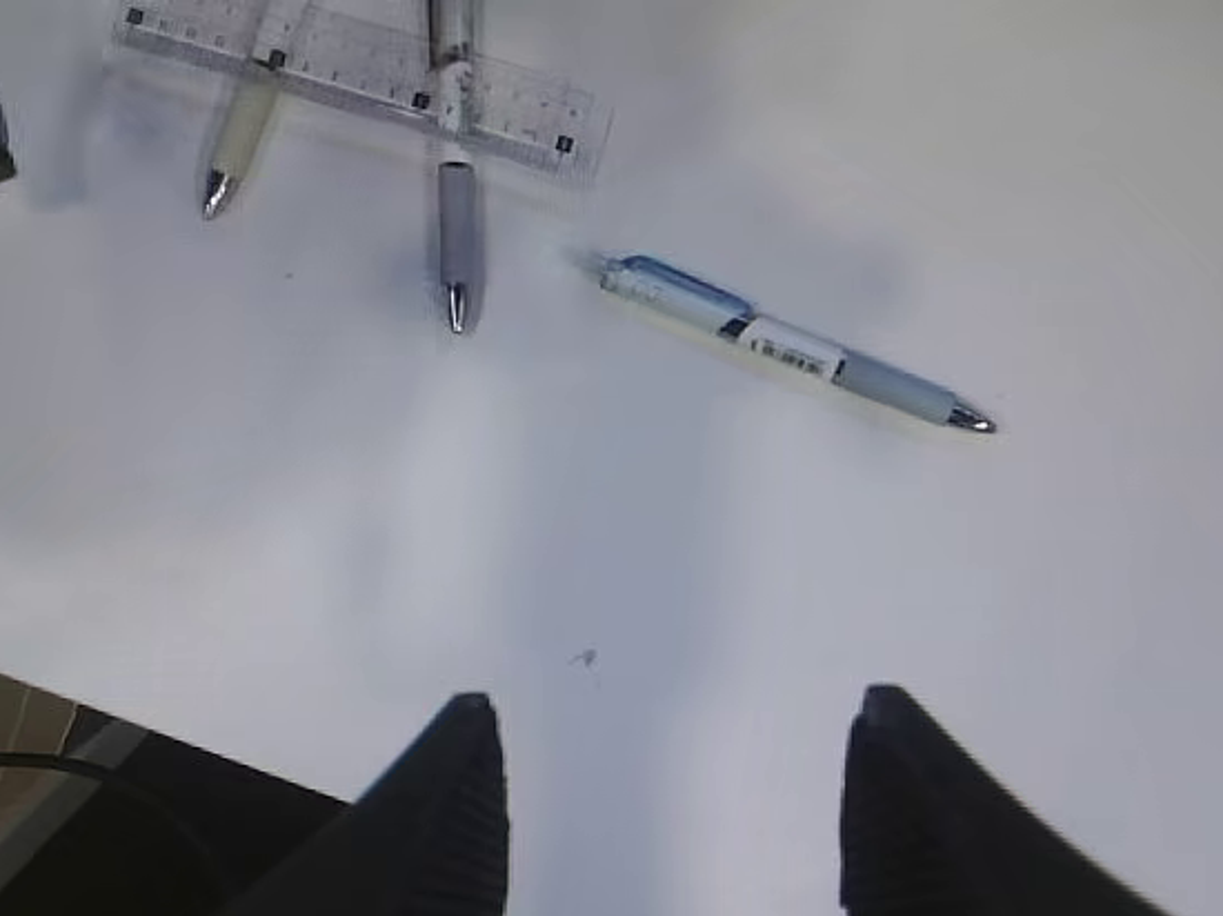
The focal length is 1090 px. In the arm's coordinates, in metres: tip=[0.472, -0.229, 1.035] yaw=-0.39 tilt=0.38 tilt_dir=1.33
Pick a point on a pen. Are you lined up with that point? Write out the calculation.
Pen: at (639, 279)
Spot straight below the gripper: (692, 527)
Error right in the picture: about -0.018 m
Error up in the picture: about 0.082 m
Picture right, in the arm's axes = (cos(yaw), sin(yaw)) = (cos(-0.39), sin(-0.39)) = (0.925, -0.380)
Picture up, in the arm's axes = (-sin(yaw), cos(yaw)) = (0.380, 0.925)
Move = error right * picture right + error up * picture up = -0.018 * (0.925, -0.380) + 0.082 * (0.380, 0.925) = (0.015, 0.083) m
New position = tip + move = (0.472, -0.229) + (0.015, 0.083) = (0.487, -0.146) m
Distance to move = sqrt(0.015^2 + 0.083^2) = 0.084 m
Lined up (within 0.02 m)? 0.084 >= 0.02, so no
